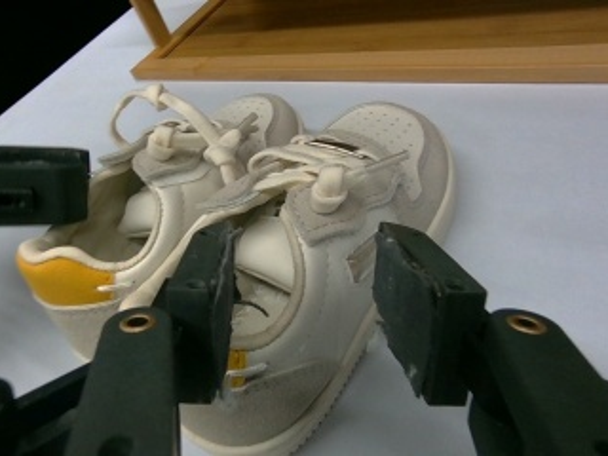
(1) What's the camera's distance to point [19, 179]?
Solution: Somewhere near 14.1 centimeters.
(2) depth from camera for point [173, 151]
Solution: Roughly 15.4 centimeters from the viewpoint.
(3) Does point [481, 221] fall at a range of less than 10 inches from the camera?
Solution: Yes
